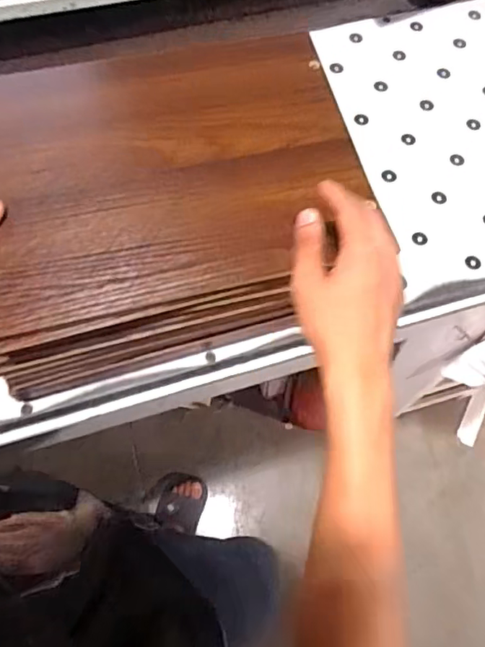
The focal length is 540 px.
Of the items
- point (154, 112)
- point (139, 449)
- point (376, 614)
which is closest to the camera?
point (376, 614)

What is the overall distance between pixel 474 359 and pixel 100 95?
2.174ft

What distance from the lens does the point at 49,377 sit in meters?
0.550

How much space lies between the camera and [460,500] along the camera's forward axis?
1397 mm

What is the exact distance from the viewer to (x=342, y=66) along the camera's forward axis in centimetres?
78.2

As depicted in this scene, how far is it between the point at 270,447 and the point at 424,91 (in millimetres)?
1038

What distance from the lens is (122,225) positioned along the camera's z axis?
20.56 inches

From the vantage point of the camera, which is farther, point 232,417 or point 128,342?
point 232,417

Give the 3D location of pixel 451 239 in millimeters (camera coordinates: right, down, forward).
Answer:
(265, -107, 665)

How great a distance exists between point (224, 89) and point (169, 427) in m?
1.118

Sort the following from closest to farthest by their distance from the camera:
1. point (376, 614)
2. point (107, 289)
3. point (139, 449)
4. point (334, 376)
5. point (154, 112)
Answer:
point (376, 614)
point (334, 376)
point (107, 289)
point (154, 112)
point (139, 449)

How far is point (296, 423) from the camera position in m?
1.529

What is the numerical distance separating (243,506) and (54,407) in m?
0.965

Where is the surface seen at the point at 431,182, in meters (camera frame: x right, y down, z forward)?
(0.252, -0.187, 0.696)

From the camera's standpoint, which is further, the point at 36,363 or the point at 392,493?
the point at 36,363

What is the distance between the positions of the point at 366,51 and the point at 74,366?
2.061ft

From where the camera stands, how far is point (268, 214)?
1.734ft

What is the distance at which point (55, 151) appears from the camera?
1.830ft

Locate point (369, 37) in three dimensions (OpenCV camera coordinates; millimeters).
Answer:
(195, -438, 803)

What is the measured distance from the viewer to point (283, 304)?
54.7cm

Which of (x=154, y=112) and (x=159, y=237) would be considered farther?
(x=154, y=112)

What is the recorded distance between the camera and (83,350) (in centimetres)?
52.7

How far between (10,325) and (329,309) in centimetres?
28.1
